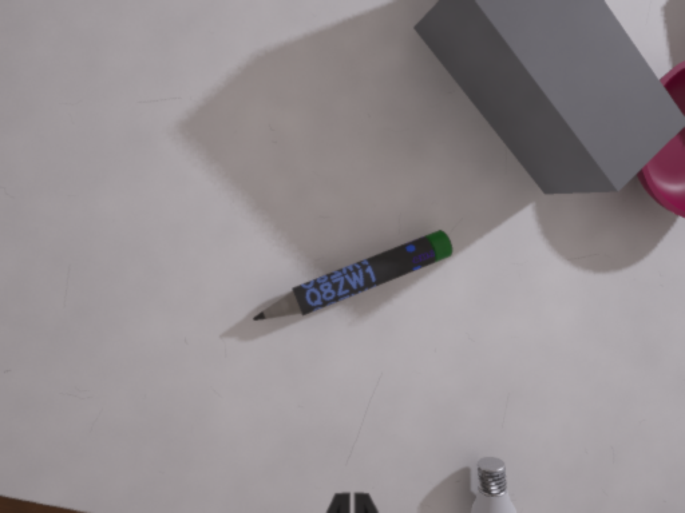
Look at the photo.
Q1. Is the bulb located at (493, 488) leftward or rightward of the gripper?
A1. For the bulb located at (493, 488), it's right.

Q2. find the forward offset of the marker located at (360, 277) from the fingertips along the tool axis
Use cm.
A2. The marker located at (360, 277): 11.4 centimeters.

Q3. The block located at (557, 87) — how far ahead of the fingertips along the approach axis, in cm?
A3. Roughly 10.9 centimeters.

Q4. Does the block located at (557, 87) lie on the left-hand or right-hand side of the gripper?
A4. Right, as far as I can tell.

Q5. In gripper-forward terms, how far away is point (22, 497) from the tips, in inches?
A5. Roughly 2.9 inches ahead of the tips.

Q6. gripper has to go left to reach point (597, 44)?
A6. no

